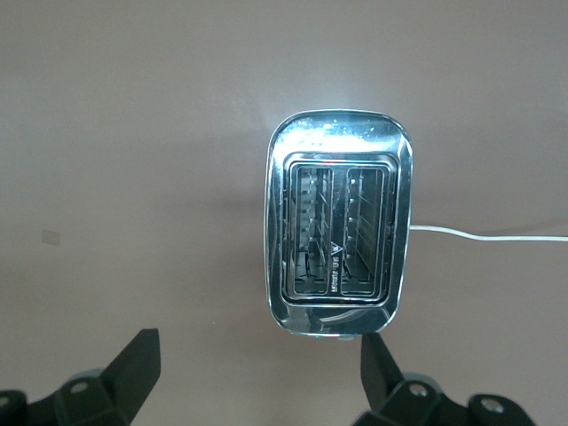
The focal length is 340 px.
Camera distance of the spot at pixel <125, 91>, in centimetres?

52.0 centimetres

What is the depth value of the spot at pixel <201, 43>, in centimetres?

50.6 centimetres

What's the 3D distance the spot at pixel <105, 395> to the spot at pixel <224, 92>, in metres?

0.476 metres

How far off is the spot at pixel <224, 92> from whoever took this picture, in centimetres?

51.8 centimetres

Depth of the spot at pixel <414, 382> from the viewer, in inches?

4.2 inches

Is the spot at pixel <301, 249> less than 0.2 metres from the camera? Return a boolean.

false

